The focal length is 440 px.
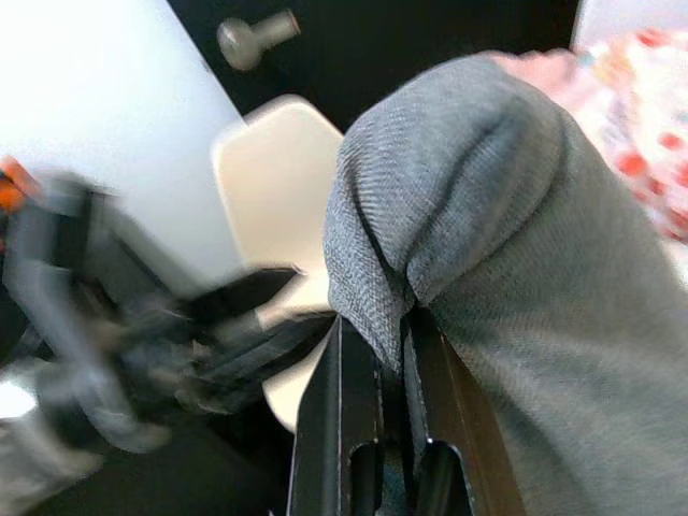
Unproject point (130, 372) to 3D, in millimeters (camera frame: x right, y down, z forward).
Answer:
(-85, 48, 174)

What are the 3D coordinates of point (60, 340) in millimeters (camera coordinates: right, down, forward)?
(-106, 33, 164)

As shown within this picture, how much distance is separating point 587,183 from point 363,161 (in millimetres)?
48

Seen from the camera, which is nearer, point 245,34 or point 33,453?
point 33,453

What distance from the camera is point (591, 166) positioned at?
0.092 metres

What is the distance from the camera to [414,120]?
0.258 ft

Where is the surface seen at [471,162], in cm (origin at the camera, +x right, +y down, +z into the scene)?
(2.2, -1.5, 7.6)

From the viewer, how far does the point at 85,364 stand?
16.8cm

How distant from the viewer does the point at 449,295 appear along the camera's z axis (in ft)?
0.306

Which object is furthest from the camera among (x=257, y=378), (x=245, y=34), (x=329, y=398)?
(x=245, y=34)

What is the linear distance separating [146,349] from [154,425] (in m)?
0.032

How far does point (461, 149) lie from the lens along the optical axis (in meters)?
0.075

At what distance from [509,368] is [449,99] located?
59 mm

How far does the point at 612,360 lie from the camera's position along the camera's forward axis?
10.4cm

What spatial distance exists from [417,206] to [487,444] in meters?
0.040

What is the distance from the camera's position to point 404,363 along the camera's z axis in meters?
0.082

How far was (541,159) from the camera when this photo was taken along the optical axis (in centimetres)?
8.0

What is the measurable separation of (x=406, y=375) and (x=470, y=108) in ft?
0.158

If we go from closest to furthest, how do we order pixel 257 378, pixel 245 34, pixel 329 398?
1. pixel 329 398
2. pixel 257 378
3. pixel 245 34

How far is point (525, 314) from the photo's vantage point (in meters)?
0.097

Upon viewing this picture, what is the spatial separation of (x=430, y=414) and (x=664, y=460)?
0.246 feet

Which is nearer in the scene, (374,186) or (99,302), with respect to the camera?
(374,186)

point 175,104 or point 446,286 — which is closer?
point 446,286
